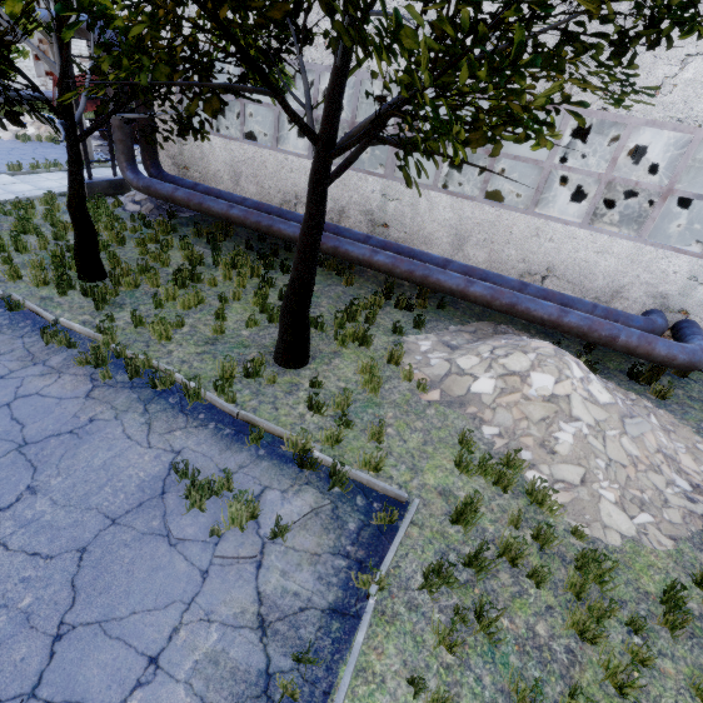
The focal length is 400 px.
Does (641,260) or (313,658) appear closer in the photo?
(313,658)

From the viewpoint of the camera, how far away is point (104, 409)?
20.6ft

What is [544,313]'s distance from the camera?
9.30 m

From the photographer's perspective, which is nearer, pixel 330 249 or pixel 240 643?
pixel 240 643

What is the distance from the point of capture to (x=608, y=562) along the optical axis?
18.3 ft

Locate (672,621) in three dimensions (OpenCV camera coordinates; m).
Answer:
(3.77, 3.16, 4.89)

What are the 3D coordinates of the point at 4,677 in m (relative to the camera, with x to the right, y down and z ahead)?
(-3.09, 2.89, 3.59)

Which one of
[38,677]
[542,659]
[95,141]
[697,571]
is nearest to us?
[38,677]

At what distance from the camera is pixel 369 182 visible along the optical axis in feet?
38.7

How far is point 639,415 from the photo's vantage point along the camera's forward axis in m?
7.99

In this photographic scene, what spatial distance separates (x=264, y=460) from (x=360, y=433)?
5.47ft

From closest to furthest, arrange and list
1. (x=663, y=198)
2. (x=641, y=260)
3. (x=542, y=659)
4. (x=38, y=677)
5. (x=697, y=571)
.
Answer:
(x=38, y=677), (x=542, y=659), (x=697, y=571), (x=663, y=198), (x=641, y=260)

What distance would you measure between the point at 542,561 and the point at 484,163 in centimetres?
1439

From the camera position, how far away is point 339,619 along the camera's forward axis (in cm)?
443

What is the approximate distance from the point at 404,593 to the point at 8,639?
398cm

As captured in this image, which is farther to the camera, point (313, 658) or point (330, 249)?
point (330, 249)

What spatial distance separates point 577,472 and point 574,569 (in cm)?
189

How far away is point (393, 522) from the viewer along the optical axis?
5.43 metres

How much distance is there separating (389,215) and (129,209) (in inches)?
362

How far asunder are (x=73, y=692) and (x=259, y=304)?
24.3 ft

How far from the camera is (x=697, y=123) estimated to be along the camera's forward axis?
8342 millimetres

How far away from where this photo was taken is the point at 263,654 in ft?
13.3

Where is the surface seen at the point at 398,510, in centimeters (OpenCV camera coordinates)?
(61, 207, 530)
